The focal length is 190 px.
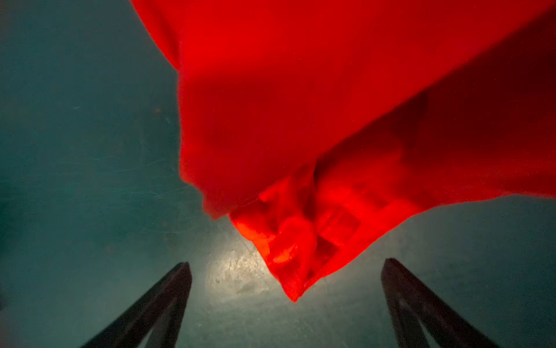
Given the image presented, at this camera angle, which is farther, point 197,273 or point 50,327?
point 50,327

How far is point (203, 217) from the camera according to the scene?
0.542 feet

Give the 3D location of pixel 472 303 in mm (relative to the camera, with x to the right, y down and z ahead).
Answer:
(147, 99, 147)

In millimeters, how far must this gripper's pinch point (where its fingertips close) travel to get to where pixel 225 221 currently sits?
81

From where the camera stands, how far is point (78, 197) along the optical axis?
0.585 ft

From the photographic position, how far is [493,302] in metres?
0.145

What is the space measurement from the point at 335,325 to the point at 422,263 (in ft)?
0.280

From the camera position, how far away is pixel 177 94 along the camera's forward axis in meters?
0.152

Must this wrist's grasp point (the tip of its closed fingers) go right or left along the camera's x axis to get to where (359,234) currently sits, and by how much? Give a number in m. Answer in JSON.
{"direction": "right", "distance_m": 0.062}

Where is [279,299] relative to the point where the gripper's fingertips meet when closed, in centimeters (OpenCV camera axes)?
(0.3, 5.8, 7.3)

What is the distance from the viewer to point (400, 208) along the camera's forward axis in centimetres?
14.0

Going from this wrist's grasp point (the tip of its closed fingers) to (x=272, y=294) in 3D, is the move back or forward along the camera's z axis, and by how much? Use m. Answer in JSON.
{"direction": "forward", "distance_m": 0.074}

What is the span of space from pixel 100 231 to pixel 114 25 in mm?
166

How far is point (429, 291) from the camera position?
0.074 m

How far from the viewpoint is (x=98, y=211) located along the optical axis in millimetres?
178

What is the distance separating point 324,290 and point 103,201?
0.208 metres

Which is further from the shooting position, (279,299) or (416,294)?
(279,299)

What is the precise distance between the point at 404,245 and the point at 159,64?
227 millimetres

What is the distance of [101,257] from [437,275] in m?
0.292

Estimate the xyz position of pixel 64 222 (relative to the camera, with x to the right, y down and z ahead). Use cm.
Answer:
(-20.4, 5.2, 18.5)

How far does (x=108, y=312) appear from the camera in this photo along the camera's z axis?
7.69 inches

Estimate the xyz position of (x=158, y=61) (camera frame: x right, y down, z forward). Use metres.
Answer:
(-0.092, -0.074, 0.150)

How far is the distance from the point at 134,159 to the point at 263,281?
5.80 inches

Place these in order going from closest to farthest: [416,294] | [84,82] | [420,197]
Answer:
[416,294]
[420,197]
[84,82]

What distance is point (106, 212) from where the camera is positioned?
6.97 inches

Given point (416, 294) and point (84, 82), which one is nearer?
point (416, 294)

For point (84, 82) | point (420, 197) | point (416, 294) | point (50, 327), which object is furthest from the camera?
point (50, 327)
